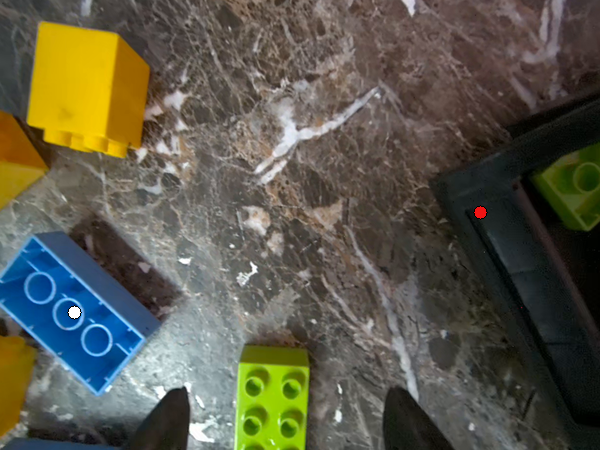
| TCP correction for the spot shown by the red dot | 0.076 metres right, 0.032 metres up |
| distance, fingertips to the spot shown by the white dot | 0.106 metres |
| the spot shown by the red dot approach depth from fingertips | 0.050 metres |
